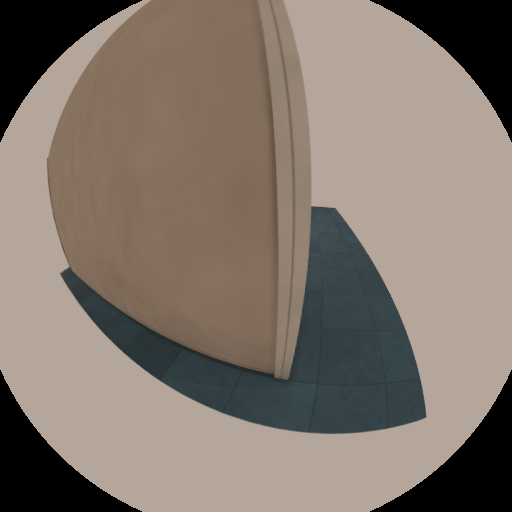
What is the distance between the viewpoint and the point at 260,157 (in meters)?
0.367

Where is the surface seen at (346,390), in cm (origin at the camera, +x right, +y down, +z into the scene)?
(50.6, 75.2, 63.4)

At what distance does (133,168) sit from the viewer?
492 millimetres

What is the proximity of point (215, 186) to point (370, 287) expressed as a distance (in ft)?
5.573

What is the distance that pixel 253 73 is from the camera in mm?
254

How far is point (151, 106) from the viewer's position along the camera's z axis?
1.159ft

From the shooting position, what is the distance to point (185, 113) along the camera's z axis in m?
0.351

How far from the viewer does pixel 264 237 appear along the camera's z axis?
1.514ft

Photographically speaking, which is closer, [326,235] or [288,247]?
[288,247]

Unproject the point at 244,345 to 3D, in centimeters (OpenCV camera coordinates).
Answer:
(-5.6, 43.4, 73.9)

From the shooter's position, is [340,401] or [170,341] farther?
[170,341]

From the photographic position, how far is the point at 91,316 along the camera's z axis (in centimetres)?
113.0

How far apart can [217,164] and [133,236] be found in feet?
1.861

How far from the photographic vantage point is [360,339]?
0.933 meters

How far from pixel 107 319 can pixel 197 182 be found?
1.716m

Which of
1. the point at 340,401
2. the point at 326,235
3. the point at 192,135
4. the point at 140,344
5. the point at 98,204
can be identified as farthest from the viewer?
the point at 326,235

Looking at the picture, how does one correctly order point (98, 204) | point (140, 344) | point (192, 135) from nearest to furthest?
point (192, 135)
point (98, 204)
point (140, 344)

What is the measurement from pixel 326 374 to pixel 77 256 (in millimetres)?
2996

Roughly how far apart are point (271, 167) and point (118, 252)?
980mm

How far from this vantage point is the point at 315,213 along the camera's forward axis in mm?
4469

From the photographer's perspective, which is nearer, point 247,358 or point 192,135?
point 192,135

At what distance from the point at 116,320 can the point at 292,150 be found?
6.106 feet

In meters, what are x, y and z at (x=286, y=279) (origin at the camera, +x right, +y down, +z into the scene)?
(0.087, 0.067, 0.476)
